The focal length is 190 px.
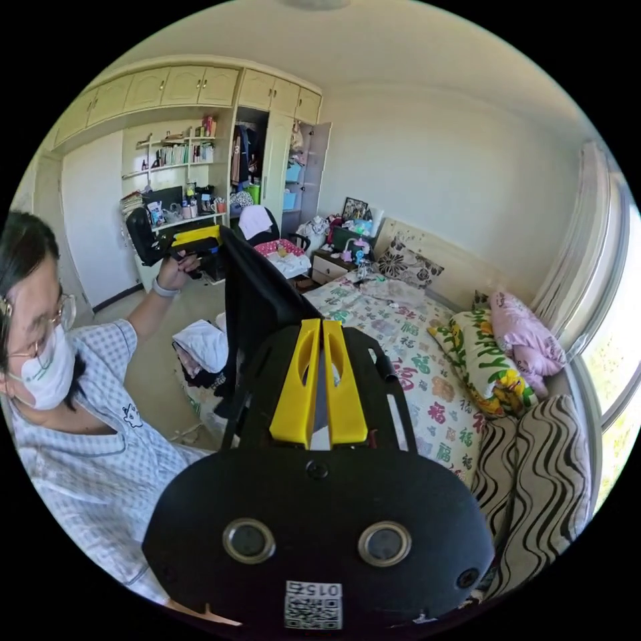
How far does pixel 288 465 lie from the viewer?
0.045 metres

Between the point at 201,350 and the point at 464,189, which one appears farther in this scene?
the point at 464,189

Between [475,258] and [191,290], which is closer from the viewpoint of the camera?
[475,258]

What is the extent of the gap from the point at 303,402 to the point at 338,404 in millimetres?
14

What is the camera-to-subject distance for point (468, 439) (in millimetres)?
609

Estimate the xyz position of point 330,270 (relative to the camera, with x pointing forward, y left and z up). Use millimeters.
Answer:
(1828, -98, 535)

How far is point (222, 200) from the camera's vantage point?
1523mm

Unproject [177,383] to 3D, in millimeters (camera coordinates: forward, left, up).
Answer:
(1081, 1035, -428)

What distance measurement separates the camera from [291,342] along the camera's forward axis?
0.098m

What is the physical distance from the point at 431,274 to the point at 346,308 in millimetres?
893

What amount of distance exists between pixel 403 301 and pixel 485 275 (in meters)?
0.876

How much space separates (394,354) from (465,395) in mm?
487

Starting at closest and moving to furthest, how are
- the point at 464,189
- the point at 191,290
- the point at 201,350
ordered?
the point at 201,350 → the point at 464,189 → the point at 191,290

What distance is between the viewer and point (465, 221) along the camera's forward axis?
121.4cm

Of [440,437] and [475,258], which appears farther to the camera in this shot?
[475,258]

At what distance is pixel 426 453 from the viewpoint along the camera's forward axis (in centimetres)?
56.0

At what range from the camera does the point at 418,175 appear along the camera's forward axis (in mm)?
1294

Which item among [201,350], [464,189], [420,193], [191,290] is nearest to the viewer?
[201,350]

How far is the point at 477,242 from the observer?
1.218 m

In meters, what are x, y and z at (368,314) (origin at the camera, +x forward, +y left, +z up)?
(1.222, -0.324, 0.063)

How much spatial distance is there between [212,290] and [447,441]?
7.940 ft

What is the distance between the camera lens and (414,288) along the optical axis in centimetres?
146.7

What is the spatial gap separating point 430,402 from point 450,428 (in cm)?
16.3
